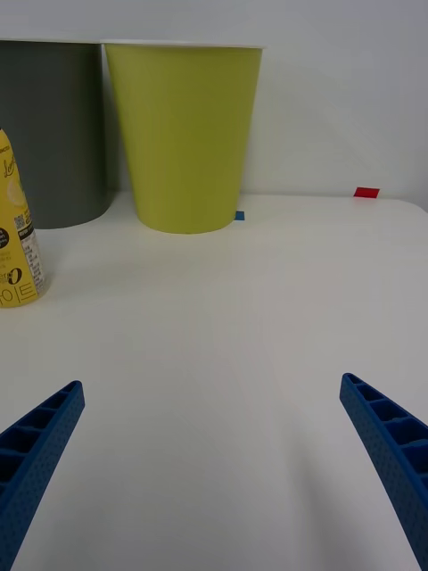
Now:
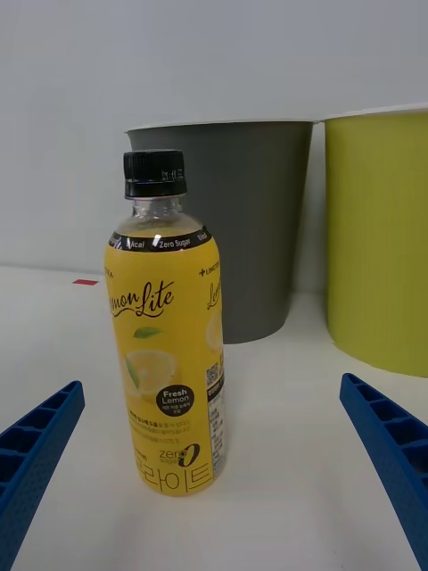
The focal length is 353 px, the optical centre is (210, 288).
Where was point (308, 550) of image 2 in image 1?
[92, 315]
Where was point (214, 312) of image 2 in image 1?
[11, 179]
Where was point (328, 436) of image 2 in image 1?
[118, 269]
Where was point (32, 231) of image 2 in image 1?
out of view
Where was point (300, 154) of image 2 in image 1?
[90, 72]
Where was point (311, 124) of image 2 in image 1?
[99, 46]
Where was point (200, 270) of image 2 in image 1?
out of view
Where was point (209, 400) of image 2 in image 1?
[21, 239]
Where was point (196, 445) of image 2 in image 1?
[18, 269]
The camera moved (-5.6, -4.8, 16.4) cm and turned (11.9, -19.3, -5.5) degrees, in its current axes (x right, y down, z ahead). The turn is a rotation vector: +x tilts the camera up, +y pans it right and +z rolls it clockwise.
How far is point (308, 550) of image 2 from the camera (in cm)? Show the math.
Match in image 1: (92, 315)
Lens distortion: too large to triangulate
Estimated depth ≈ 18.8 cm
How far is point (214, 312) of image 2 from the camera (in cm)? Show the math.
Match in image 1: (11, 179)
Lens distortion: small
Without the rotation = (11, 179) rotated by (-11.9, 19.3, 5.5) degrees = (158, 253)
Shift in y = 253 − 312 = -59 px
Pixels from centre = 253 − 288 = -35 px
Depth = (focal length × move down − pixels from centre × move ahead) / shift = (353 × (-4.8) − (-35) × 16.4) / (-59) = (-1694.4 − (-574)) / (-59) = -1120.4 / (-59) = 19.0 cm
